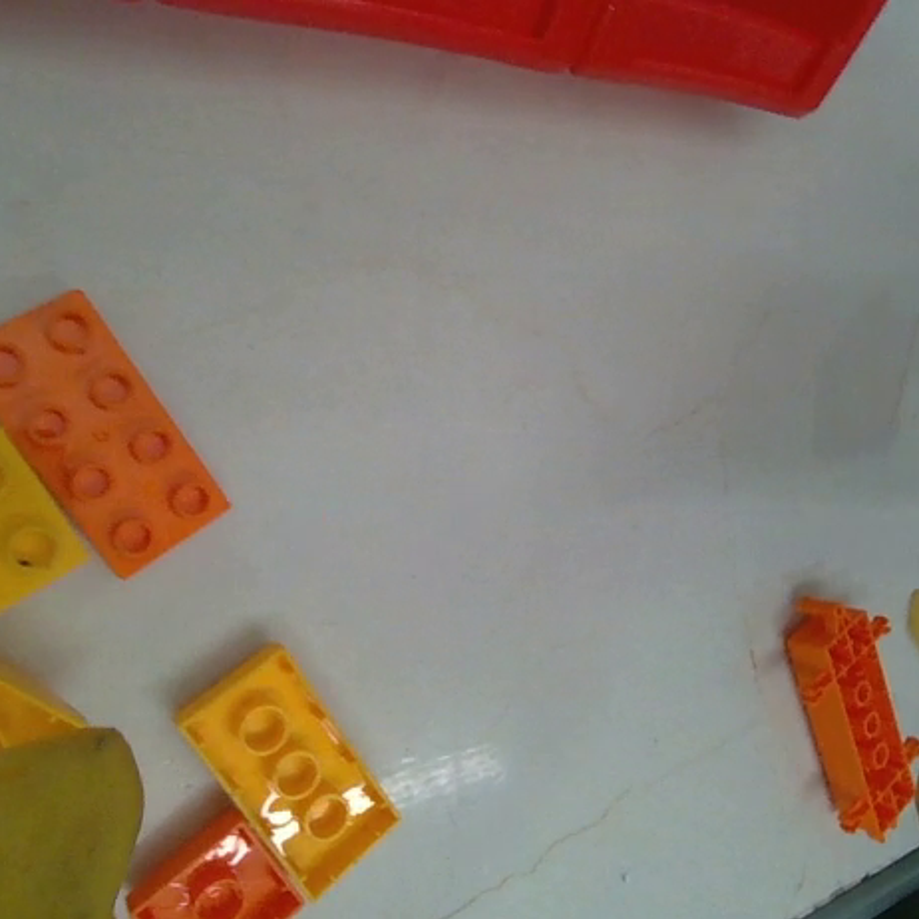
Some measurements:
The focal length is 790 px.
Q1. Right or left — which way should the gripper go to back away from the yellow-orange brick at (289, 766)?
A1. Right

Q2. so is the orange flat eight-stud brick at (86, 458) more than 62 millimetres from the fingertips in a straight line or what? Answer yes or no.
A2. Yes

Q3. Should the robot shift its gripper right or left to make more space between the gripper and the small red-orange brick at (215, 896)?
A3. Right

